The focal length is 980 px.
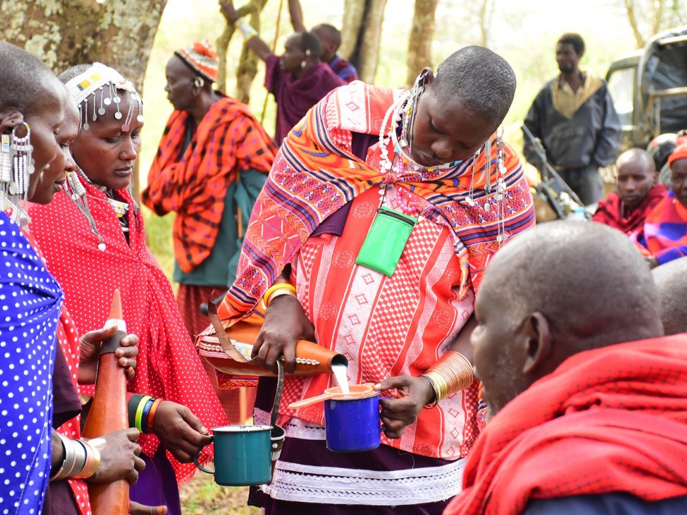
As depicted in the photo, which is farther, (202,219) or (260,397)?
(202,219)

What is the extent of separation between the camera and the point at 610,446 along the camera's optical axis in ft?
5.16

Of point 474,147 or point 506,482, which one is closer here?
point 506,482

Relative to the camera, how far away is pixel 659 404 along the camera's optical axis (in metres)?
1.64

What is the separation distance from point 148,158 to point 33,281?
549 inches

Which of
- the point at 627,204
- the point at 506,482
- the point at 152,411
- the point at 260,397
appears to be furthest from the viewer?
the point at 627,204

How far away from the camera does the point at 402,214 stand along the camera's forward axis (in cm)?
314

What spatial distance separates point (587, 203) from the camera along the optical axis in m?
9.95

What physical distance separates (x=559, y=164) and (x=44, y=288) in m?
8.31

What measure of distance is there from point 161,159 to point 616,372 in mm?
4963

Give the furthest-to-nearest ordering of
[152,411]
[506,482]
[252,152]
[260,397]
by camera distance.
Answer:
1. [252,152]
2. [260,397]
3. [152,411]
4. [506,482]

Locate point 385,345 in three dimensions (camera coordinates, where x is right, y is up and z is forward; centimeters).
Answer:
(13, -28, 310)

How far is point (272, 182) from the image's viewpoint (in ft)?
10.9

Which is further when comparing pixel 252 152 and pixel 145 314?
pixel 252 152

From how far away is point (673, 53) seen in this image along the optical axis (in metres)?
12.3

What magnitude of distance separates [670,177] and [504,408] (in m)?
6.89

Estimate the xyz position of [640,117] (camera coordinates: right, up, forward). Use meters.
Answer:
(3.77, 1.78, 12.49)

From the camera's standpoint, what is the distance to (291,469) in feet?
10.4

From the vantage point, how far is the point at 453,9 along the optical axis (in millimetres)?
31547

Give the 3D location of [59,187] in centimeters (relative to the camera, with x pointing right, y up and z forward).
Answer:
(-70, 17, 239)

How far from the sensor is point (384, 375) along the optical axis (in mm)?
3108

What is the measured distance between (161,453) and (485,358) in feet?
4.91

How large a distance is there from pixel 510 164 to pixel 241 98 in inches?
284
